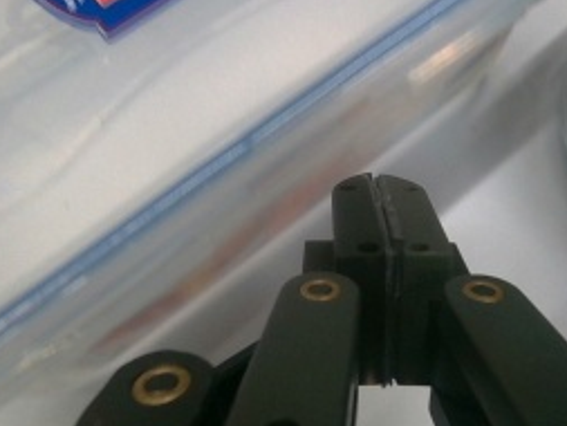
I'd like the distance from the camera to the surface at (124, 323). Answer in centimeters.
The surface at (124, 323) sits about 14.7 cm away.
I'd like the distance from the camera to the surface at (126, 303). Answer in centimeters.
The surface at (126, 303) sits about 14.9 cm away.
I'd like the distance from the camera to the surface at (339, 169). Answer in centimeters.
The surface at (339, 169) sits about 16.1 cm away.
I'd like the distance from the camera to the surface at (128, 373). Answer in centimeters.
The surface at (128, 373) sits about 6.5 cm away.
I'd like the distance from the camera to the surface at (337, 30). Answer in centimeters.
The surface at (337, 30) sits about 17.7 cm away.
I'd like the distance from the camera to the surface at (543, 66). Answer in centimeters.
The surface at (543, 66) sits about 16.4 cm away.
